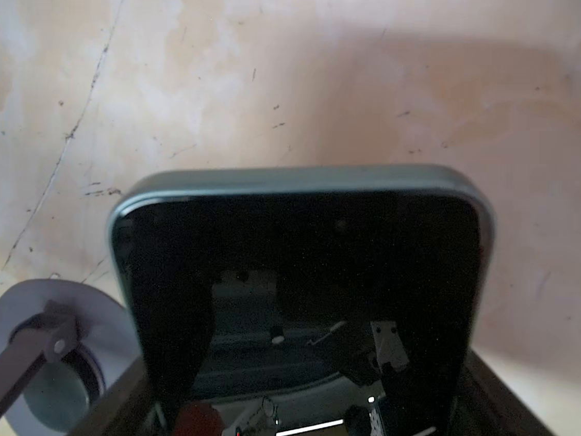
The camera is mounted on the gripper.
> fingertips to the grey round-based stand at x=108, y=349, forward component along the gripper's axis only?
3.2 cm
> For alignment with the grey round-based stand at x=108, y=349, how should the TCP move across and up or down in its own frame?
left 7.7 cm, down 3.4 cm
